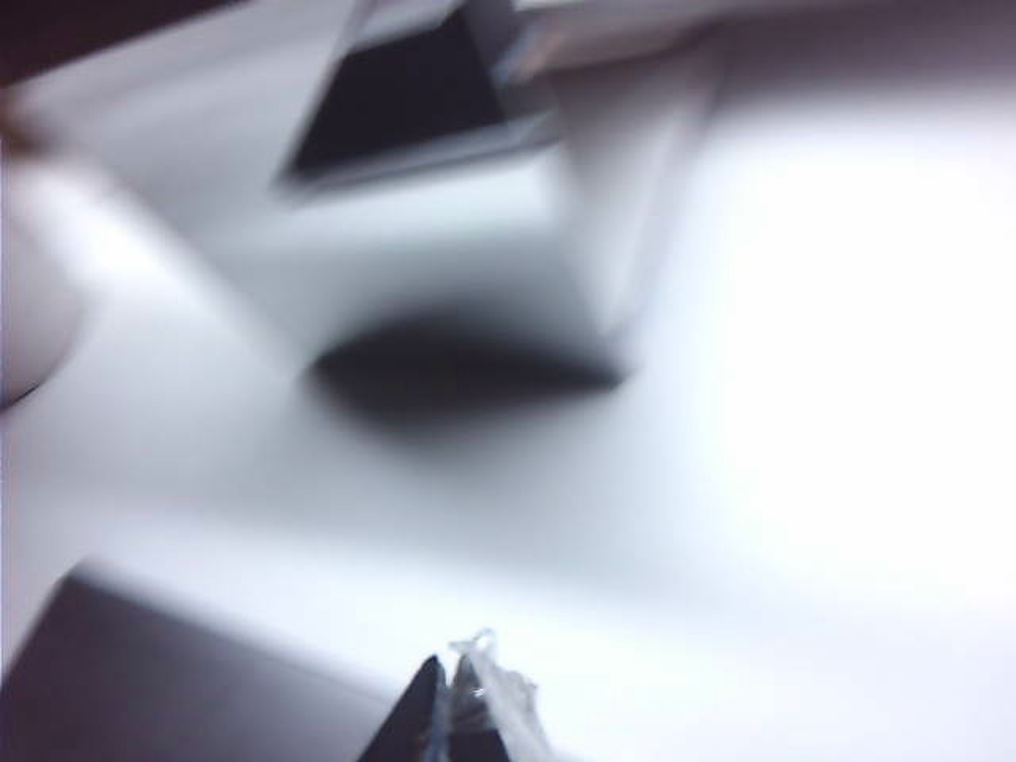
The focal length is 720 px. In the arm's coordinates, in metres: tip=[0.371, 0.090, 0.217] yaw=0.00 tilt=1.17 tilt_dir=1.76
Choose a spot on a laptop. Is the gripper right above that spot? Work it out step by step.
Laptop: at (145, 669)
Where the gripper would land: below the image
Gap right in the image ≈ -0.259 m
Gap up in the image ≈ 0.048 m
Image right, in the arm's axes = (cos(yaw), sin(yaw)) = (cos(0.00), sin(0.00)) = (1.000, 0.000)
Image up, in the arm's axes = (-sin(yaw), cos(yaw)) = (0.000, 1.000)
Move = gap right × image right + gap up × image up = -0.259 × (1.000, 0.000) + 0.048 × (0.000, 1.000) = (-0.259, 0.048) m
Target = tip + move = (0.371, 0.090) + (-0.259, 0.048) = (0.112, 0.138) m
Distance to move = √((-0.259)² + 0.048²) = 0.263 m
Lined up (within 0.02 m)? 0.263 ≥ 0.02, so no
